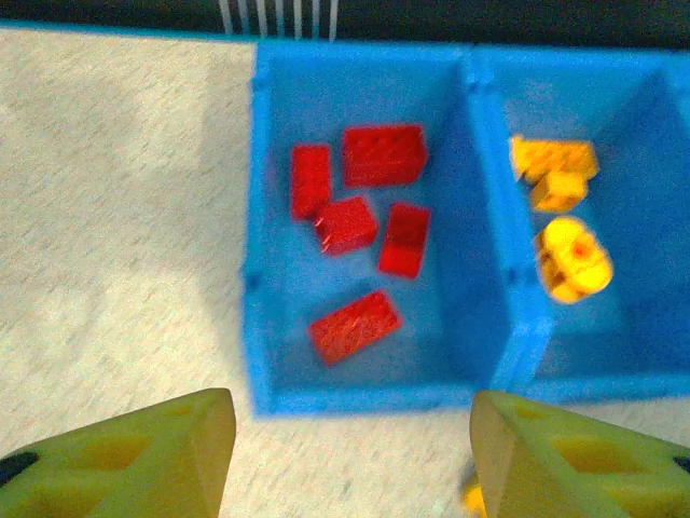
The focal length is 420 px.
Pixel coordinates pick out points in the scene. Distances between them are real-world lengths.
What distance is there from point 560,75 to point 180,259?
32.6 cm

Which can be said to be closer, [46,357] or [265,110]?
[265,110]

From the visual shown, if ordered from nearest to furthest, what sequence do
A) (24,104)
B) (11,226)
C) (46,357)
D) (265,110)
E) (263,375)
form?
(263,375) < (265,110) < (46,357) < (11,226) < (24,104)

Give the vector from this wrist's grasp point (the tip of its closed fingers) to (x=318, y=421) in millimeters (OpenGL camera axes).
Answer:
(-20, -83, -207)

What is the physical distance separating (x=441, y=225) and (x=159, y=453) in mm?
295

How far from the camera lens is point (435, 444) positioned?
300 mm

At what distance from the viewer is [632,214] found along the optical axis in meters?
0.33

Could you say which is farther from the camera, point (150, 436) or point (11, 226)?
point (11, 226)

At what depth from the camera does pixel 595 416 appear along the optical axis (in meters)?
0.32

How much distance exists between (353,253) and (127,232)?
186mm

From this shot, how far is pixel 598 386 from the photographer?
0.27 m

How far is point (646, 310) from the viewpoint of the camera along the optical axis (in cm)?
32.1

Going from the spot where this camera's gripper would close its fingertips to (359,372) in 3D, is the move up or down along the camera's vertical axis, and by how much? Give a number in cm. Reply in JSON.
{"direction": "down", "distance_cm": 5.1}

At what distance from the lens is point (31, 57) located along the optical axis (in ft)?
1.32

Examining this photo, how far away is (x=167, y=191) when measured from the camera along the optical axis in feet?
1.18

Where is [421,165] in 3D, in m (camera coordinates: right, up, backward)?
(0.062, 0.076, -0.343)

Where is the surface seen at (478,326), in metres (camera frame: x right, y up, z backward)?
(0.084, -0.043, -0.264)

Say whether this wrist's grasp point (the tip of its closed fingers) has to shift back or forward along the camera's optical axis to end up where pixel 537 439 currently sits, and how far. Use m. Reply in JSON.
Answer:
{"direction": "back", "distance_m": 0.026}

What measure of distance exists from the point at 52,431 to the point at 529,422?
0.33 meters

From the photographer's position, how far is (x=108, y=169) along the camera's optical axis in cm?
36.4

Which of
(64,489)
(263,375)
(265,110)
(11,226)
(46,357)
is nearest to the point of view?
(64,489)

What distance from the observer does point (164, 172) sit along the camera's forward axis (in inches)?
14.44

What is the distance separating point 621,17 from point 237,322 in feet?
1.61

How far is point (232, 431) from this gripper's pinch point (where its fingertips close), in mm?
27

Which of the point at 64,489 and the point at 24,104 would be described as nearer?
the point at 64,489

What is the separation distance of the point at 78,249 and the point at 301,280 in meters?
0.18

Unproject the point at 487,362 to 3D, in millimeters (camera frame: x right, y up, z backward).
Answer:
(85, -62, -250)
